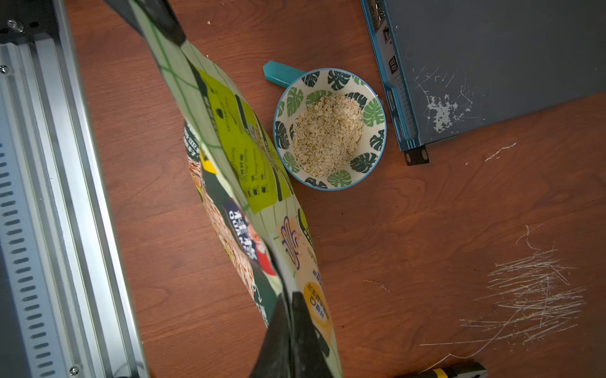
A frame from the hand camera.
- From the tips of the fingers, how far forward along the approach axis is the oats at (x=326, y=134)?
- To be level with the oats at (x=326, y=134), the gripper must still advance 8.1 in.
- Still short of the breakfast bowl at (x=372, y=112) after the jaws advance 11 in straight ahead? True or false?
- false
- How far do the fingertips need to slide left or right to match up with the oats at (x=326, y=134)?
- To line the gripper up with the oats at (x=326, y=134), it needs to move 1.6 in right.
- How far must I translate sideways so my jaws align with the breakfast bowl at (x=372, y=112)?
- The sideways correction needed to align the end effector with the breakfast bowl at (x=372, y=112) is 3.5 in right.
